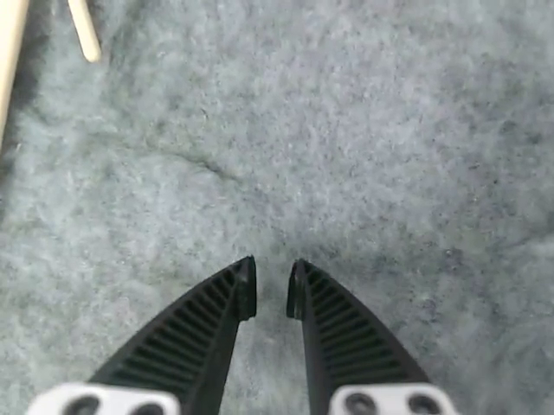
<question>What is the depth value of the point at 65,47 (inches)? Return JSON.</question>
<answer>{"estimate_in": 5.9}</answer>
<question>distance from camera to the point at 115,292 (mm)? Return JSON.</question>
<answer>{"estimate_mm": 140}</answer>
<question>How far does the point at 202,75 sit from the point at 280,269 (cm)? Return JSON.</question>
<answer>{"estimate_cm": 7.7}</answer>
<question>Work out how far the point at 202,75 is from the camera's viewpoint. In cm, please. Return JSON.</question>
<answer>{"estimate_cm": 14.6}</answer>
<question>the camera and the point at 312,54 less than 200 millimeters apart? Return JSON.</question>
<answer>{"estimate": true}</answer>
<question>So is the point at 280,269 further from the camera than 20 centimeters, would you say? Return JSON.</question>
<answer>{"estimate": false}</answer>
